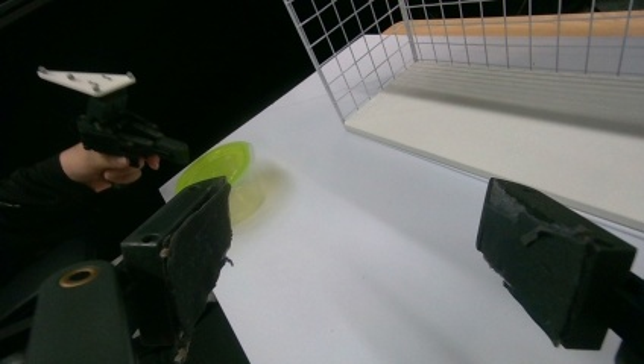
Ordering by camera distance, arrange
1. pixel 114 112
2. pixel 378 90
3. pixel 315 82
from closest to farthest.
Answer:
pixel 114 112 → pixel 378 90 → pixel 315 82

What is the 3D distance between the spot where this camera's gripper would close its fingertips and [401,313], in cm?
16.8

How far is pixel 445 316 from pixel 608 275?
18.9 centimetres

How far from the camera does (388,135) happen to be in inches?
15.03

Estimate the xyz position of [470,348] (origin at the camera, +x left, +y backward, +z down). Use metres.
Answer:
(-0.096, -0.211, 0.107)

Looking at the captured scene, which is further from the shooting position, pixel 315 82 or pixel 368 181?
pixel 315 82

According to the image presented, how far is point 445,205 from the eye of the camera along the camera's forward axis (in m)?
0.297

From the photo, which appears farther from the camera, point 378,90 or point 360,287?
point 378,90

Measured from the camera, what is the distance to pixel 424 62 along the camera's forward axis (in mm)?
467

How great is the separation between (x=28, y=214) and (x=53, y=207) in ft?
0.107

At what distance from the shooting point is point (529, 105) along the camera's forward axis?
321mm

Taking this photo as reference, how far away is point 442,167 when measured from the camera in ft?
1.085

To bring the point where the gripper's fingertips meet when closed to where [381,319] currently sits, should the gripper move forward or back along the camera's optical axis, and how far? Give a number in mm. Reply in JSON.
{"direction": "forward", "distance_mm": 136}

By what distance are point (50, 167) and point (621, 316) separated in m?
0.567

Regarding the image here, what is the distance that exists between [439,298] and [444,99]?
0.790 ft

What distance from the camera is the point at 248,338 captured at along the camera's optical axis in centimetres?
28.4

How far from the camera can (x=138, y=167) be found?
43.6 cm

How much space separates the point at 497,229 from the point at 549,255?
0.060 feet

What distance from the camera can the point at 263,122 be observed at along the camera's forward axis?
58.1 cm

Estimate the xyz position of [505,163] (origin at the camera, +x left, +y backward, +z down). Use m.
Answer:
(-0.161, -0.286, -0.017)

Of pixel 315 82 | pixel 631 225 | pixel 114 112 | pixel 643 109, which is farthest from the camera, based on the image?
pixel 315 82

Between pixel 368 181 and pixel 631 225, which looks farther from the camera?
pixel 368 181

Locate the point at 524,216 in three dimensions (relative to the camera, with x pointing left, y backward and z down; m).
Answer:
(-0.048, -0.077, 0.008)

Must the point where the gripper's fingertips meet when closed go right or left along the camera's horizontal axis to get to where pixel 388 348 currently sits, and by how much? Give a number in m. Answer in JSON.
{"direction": "right", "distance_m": 0.039}

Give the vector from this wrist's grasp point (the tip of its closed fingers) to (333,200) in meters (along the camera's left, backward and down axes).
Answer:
(-0.005, -0.251, 0.012)

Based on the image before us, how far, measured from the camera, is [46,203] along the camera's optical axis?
1.482ft

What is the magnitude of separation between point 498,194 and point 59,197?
54.9 cm
